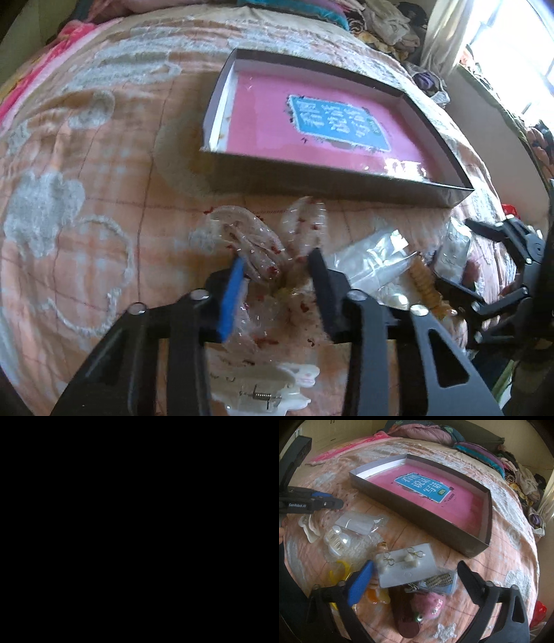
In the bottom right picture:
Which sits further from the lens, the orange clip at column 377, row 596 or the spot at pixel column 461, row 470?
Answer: spot at pixel column 461, row 470
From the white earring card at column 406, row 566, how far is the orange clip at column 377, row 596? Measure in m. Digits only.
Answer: 0.053
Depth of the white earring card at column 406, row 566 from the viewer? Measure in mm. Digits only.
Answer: 106
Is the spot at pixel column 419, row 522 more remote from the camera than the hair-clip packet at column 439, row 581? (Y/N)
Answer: Y.
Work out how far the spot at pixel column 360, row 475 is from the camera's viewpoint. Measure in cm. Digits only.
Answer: 21.0
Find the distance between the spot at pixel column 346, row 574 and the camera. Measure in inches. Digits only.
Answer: 4.3
